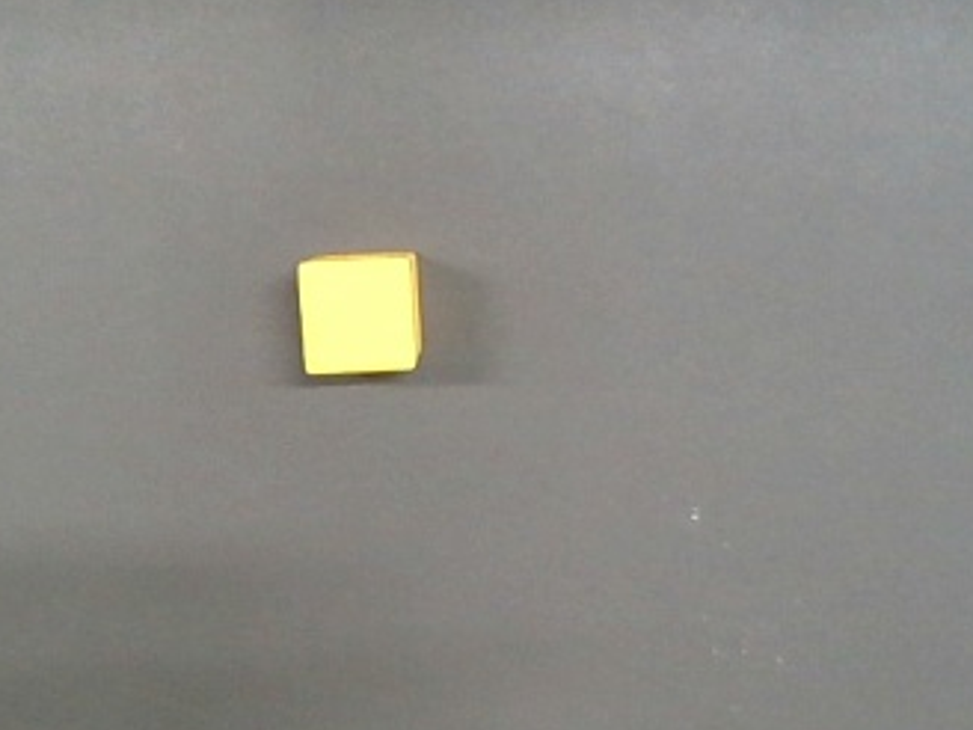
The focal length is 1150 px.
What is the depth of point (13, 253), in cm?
56.5
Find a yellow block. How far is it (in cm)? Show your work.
Position in the image: (357, 298)
Opposite edges: (299, 317), (421, 310)
Size in the image = √((421 − 299)² + (317 − 310)²) = 122 px
Actual size ≈ 5.4 cm
Depth = focal length × actual size ÷ size in the image = 1150 × 5.4 ÷ 122 = 50.9 cm
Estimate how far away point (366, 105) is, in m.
0.542
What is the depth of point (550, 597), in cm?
58.0
